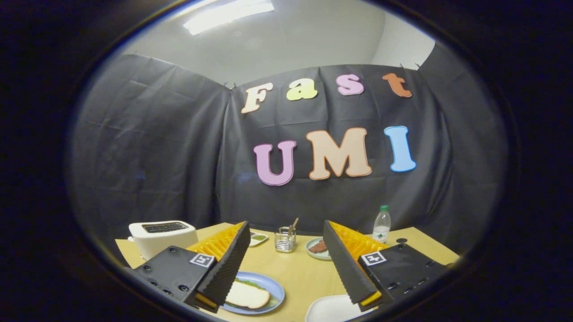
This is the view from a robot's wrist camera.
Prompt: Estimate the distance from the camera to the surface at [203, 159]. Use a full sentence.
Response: The distance from the camera to the surface at [203, 159] is 1.010 m.

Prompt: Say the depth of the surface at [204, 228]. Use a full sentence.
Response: Looking through the camera, the surface at [204, 228] is about 0.736 m away.

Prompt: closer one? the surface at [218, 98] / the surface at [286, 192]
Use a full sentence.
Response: From the camera's viewpoint, the closer of the surface at [218, 98] and the surface at [286, 192] is the surface at [286, 192].

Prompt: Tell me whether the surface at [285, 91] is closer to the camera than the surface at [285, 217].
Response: nope

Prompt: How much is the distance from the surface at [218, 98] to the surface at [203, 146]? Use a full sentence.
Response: A string stretched from the surface at [218, 98] to the surface at [203, 146] would measure 0.593 m.

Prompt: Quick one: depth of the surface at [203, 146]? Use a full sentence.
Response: Along the camera's viewing axis, the surface at [203, 146] is 1.020 m out.

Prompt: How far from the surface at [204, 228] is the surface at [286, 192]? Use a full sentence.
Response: distance from the surface at [286, 192] to the surface at [204, 228] is roughly 0.618 m

